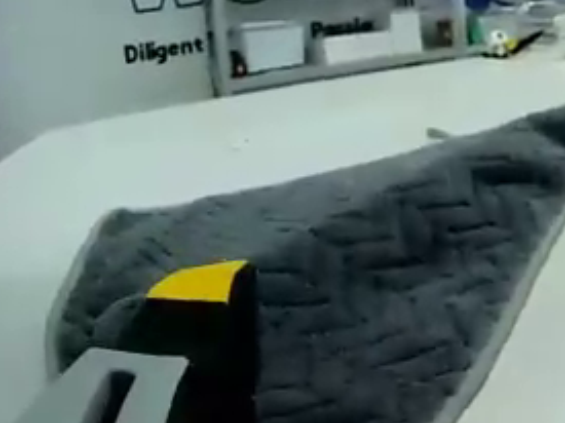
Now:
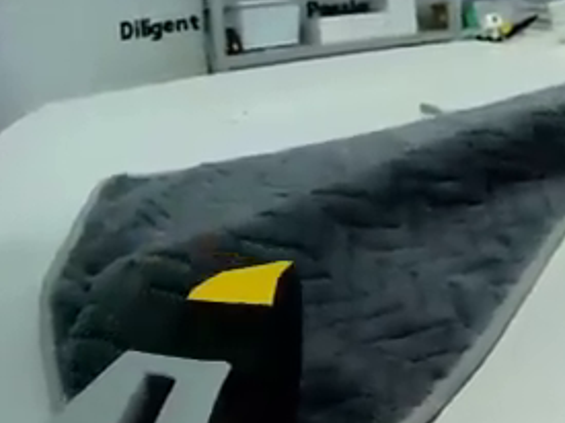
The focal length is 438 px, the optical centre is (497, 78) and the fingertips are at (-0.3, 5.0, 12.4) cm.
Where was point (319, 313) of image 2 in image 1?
[323, 341]
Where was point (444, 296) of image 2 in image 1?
[443, 317]
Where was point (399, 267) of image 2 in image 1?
[397, 293]
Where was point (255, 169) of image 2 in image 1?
[258, 202]
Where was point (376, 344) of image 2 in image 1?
[383, 368]
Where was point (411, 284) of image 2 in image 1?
[410, 309]
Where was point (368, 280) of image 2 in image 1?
[368, 305]
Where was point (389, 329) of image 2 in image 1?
[394, 353]
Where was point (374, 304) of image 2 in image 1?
[376, 330]
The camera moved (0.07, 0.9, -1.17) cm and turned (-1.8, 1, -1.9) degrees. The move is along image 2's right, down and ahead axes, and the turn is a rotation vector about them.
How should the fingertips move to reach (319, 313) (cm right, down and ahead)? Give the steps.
In image 1: (323, 341)
Lens distortion: too large to triangulate
Depth ≈ 13.7 cm
Right of the camera ≈ -6.7 cm
Down from the camera ≈ 8.8 cm
From the fingertips = (right, down, depth) − fingertips = (-6.7, 8.8, 13.7) − (-0.3, 5.0, 12.4) = (-6.4, 3.8, 1.3) cm
Is that point where the fingertips would close? no
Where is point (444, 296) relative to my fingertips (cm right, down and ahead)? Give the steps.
In image 1: (443, 317)
Lens distortion: too large to triangulate
Depth ≈ 15.5 cm
Right of the camera ≈ -2.1 cm
Down from the camera ≈ 8.6 cm
From the fingertips = (right, down, depth) − fingertips = (-2.1, 8.6, 15.5) − (-0.3, 5.0, 12.4) = (-1.8, 3.6, 3.1) cm
Is that point where the fingertips would close? no
